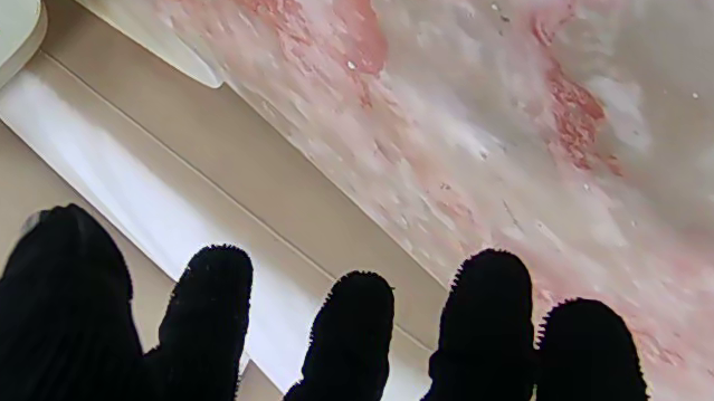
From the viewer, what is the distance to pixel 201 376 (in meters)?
0.118

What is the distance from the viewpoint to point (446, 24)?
24.9 cm

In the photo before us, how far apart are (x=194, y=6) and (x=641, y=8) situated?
0.320 m

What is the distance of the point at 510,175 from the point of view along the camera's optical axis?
0.951 feet

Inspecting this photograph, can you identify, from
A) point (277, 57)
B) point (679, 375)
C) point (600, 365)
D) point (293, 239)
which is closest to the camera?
point (600, 365)

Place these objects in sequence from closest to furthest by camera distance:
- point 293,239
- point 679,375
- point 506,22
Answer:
point 506,22
point 679,375
point 293,239

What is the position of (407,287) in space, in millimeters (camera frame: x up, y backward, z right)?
(-64, -460, 34)

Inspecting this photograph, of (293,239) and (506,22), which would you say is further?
(293,239)

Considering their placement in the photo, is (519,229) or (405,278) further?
(405,278)

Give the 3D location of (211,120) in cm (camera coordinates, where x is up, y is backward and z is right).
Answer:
(7.0, -52.1, -12.6)

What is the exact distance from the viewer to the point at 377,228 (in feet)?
1.543

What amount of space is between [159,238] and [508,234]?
266mm

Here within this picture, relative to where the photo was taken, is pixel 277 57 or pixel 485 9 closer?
pixel 485 9

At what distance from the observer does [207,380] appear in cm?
11.8

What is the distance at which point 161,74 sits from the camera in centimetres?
53.9

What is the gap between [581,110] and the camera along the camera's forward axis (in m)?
0.230

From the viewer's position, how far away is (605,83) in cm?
21.5

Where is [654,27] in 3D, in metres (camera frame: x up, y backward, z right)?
(0.046, -0.189, 0.077)

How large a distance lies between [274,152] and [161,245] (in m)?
0.120

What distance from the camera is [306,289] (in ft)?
1.476

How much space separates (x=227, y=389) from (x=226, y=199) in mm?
368

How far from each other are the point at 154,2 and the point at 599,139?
1.220 feet

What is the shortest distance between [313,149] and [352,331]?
319 millimetres
